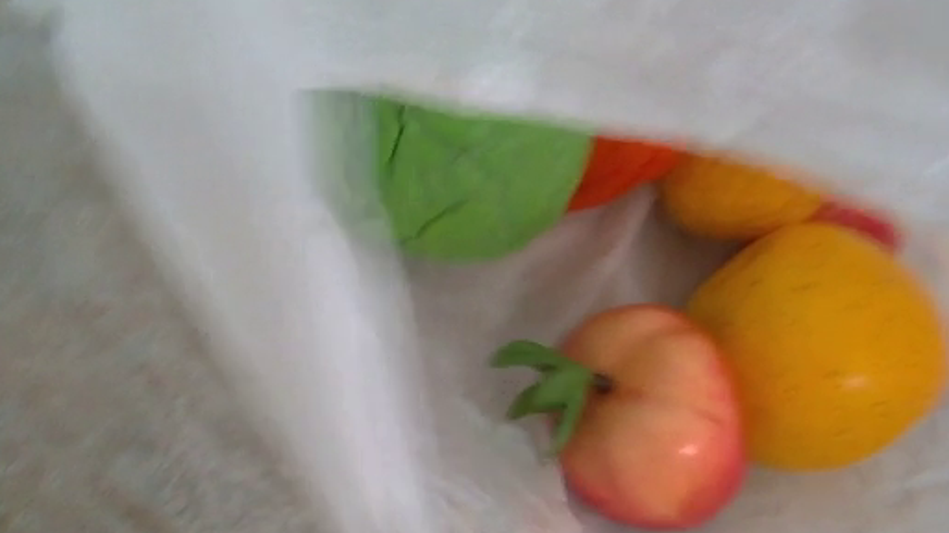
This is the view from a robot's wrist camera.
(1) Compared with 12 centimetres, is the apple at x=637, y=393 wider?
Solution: No
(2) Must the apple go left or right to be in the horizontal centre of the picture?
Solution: Left
